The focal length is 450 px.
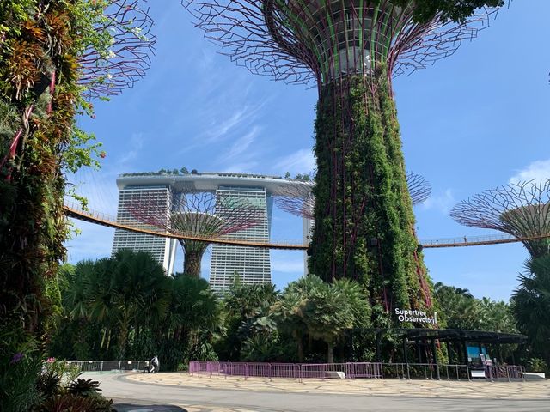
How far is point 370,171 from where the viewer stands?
39125 millimetres

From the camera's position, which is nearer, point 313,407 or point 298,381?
point 313,407

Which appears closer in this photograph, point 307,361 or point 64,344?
point 307,361

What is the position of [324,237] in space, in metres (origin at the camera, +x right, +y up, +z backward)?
(4.36, -2.77, -39.31)

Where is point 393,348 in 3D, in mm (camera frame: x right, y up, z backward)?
(8724, -10564, -32875)

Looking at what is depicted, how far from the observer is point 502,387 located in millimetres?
20547

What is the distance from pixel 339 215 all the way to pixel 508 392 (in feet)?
74.0

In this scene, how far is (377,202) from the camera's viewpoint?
38094mm

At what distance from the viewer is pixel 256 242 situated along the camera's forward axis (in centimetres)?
5478

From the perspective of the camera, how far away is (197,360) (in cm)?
3822

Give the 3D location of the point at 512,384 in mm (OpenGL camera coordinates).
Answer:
(12615, -9467, -23641)

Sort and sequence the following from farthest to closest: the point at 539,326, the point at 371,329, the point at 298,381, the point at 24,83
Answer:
the point at 539,326
the point at 371,329
the point at 298,381
the point at 24,83

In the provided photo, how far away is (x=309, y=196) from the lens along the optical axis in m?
54.2

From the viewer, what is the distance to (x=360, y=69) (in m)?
41.8

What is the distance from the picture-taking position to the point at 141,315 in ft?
110

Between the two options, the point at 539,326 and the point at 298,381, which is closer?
the point at 298,381

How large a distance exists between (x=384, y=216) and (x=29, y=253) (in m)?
33.0

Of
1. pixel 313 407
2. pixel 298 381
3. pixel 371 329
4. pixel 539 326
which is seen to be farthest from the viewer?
pixel 539 326

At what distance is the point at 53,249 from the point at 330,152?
3475 cm

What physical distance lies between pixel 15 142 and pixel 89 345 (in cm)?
3431

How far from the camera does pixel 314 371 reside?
2594cm

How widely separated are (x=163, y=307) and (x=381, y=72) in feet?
93.0

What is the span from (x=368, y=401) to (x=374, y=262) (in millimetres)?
23735
